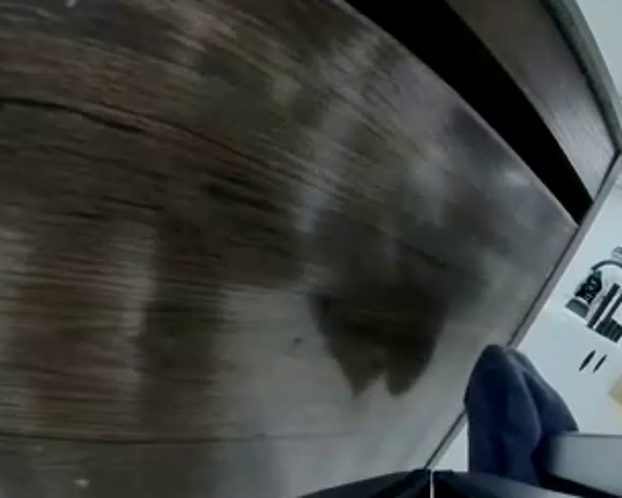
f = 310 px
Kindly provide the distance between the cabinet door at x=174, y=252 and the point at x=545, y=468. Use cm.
19.4 cm
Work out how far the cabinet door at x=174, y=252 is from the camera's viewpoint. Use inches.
4.5 in
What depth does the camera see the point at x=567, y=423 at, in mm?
106 mm
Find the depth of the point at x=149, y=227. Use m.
0.109 m
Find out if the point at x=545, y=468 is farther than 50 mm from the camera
Yes
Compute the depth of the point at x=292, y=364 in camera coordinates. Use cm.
14.7 cm
